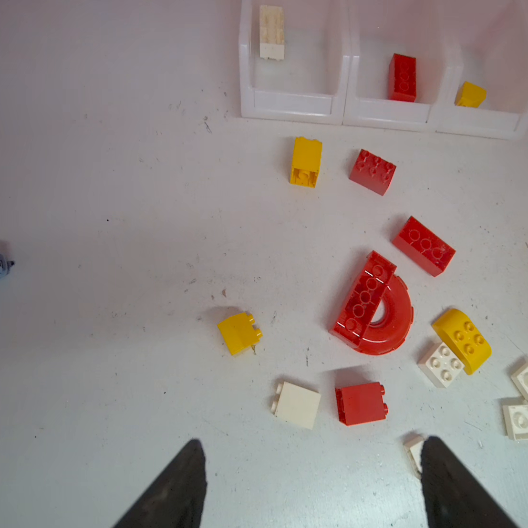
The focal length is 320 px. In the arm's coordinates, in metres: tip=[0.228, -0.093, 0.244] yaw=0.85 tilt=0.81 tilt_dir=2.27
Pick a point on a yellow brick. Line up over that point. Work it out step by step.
Yellow brick: pixel (457, 332)
Spot straight below the gripper: (271, 416)
Offset right in the picture ≈ 0.191 m
Offset up in the picture ≈ 0.078 m
Picture right, in the arm's axes = (cos(yaw), sin(yaw)) = (cos(0.85), sin(0.85)) = (0.660, 0.751)
Picture up, in the arm's axes = (-sin(yaw), cos(yaw)) = (-0.751, 0.660)
Move = offset right × picture right + offset up × picture up = 0.191 × (0.660, 0.751) + 0.078 × (-0.751, 0.660) = (0.067, 0.195) m
New position = tip + move = (0.228, -0.093) + (0.067, 0.195) = (0.295, 0.102) m
Distance to move = √(0.067² + 0.195²) = 0.206 m
Lined up already (within 0.02 m)? 0.206 ≥ 0.02, so no
